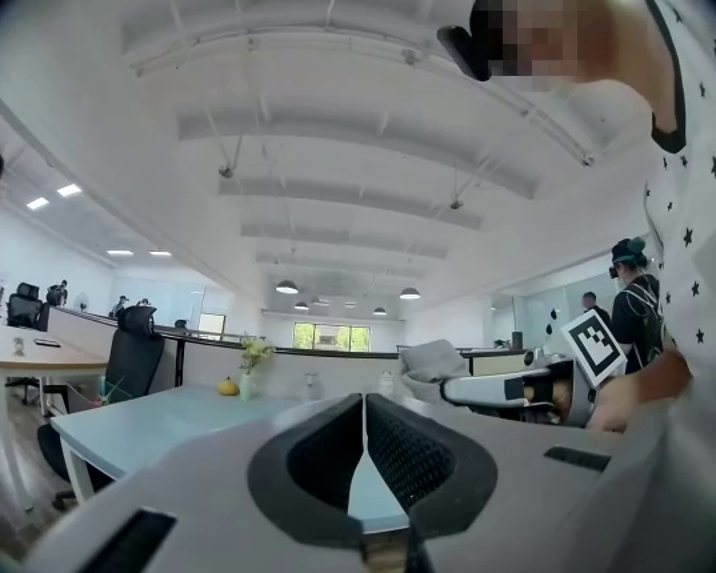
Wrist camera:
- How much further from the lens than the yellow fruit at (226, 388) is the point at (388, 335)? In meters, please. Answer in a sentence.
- The additional distance from the camera to the point at (388, 335), beyond the yellow fruit at (226, 388), is 5.52 meters.
